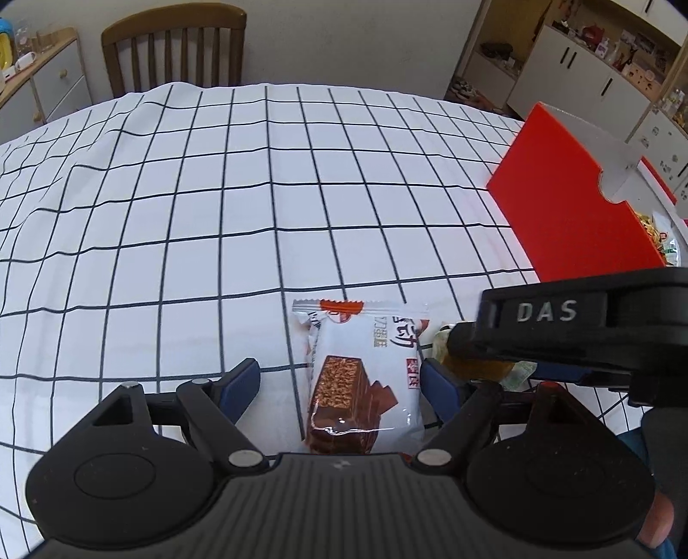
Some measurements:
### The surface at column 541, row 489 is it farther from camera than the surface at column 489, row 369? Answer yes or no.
no

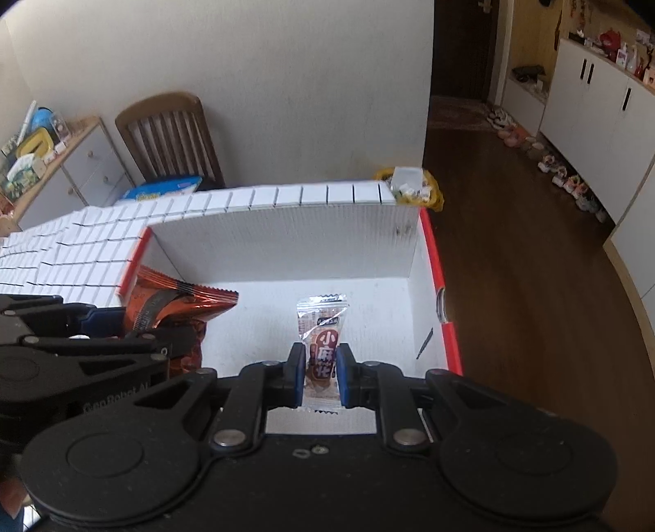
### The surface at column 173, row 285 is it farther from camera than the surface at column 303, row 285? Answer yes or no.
no

